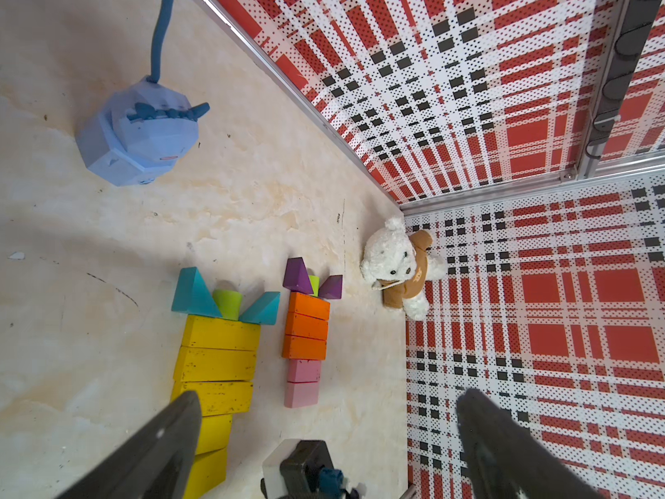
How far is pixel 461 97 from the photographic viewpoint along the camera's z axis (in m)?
0.533

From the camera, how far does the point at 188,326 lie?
0.288 meters

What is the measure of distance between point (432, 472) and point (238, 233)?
0.788 metres

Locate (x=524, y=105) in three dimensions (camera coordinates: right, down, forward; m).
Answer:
(0.362, -0.255, 0.533)

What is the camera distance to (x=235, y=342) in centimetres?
32.6

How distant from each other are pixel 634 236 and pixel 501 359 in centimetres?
39.2

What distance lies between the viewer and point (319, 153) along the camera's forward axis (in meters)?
0.534

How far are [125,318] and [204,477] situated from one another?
16.8 cm

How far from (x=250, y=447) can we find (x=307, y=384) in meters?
0.105

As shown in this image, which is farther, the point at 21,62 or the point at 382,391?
the point at 382,391

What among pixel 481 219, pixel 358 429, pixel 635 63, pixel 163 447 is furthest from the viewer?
pixel 481 219

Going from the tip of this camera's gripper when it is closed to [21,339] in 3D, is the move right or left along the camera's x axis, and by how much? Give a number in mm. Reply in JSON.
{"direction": "left", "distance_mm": 216}

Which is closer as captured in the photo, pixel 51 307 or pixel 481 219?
pixel 51 307

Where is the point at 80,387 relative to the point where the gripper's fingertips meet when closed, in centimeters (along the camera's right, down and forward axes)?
(-19.6, 5.1, 12.1)

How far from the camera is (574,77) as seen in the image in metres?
0.467

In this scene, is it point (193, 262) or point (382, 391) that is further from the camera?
point (382, 391)

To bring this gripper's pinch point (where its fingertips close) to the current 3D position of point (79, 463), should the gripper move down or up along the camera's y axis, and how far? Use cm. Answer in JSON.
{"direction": "down", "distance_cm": 10.3}

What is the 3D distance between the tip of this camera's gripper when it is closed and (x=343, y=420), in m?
0.480

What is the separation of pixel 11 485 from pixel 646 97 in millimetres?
907

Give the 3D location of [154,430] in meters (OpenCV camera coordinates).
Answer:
(-0.048, 0.046, 0.075)

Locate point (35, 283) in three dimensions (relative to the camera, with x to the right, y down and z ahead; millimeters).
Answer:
(-217, 23, 202)

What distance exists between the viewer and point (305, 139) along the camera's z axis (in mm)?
499

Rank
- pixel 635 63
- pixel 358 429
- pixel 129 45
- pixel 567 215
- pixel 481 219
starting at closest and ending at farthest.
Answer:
pixel 129 45
pixel 635 63
pixel 358 429
pixel 567 215
pixel 481 219

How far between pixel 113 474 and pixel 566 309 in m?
0.866

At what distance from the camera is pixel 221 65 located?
360mm

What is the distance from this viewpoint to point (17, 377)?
190 millimetres

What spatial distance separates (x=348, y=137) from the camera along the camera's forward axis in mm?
667
